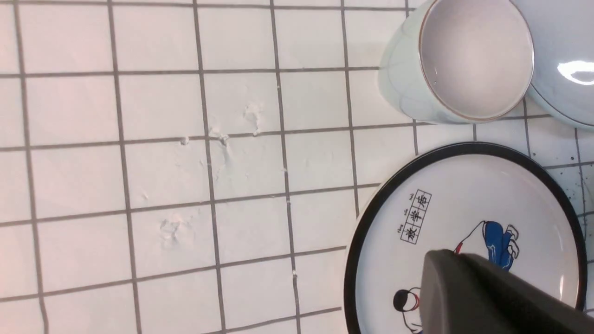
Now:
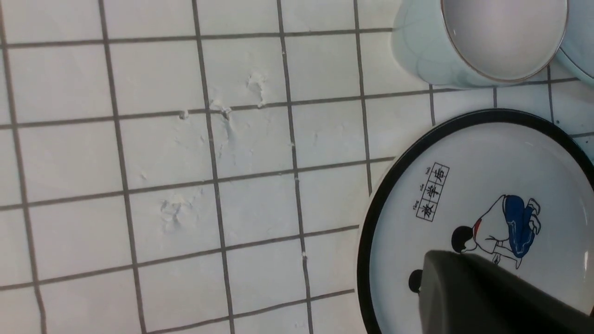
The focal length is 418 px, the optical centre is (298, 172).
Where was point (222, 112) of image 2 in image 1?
[220, 139]
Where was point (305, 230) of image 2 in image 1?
[296, 249]
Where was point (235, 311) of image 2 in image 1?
[227, 326]
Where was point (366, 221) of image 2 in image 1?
[353, 243]
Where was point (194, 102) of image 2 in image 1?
[194, 130]
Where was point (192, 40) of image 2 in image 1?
[195, 74]
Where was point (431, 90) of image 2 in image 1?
[415, 123]
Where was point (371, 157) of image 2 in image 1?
[358, 183]
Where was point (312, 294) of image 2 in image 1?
[301, 311]
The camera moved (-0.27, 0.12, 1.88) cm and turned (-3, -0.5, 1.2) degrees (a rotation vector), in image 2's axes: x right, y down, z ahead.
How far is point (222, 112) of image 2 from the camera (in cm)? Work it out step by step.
In image 1: (220, 139)
Lens distortion: small
Without the rotation = (220, 139) rotated by (3, 0.5, -1.2) degrees = (222, 119)
Parallax in y = 119 − 112 = 7 px, too small to triangulate
Estimated depth ≈ 23.7 cm
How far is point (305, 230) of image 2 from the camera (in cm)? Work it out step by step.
In image 1: (296, 249)
Lens distortion: small
Without the rotation = (296, 249) rotated by (3, 0.5, -1.2) degrees = (301, 227)
Parallax in x = 301 − 305 = -4 px, too small to triangulate
Estimated depth ≈ 25.3 cm
